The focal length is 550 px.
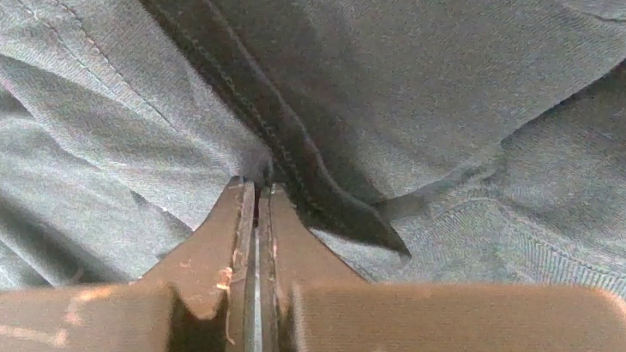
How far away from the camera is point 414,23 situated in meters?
0.130

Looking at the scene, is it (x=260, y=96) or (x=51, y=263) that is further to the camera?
(x=51, y=263)

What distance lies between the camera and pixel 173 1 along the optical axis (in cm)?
14.0

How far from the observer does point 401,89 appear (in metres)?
0.142

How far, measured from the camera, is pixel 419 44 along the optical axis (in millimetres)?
133

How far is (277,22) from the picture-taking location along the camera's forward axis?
14.0 centimetres

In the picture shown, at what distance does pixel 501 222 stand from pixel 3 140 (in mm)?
201

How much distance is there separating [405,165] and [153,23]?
78 millimetres

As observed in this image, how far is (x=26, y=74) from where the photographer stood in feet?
0.514

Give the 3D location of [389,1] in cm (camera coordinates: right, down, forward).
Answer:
(1.8, -4.1, 12.8)

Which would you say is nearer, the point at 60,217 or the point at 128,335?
the point at 128,335

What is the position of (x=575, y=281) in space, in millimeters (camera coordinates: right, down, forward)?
(63, 25, 143)

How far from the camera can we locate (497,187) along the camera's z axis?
146mm

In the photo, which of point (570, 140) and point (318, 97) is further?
point (318, 97)

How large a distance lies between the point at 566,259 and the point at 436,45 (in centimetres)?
6.0

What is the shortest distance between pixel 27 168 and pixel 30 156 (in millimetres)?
11

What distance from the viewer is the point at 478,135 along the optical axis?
142 mm

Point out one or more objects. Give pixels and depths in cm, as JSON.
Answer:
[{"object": "shirt", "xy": [261, 12], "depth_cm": 14.0}]
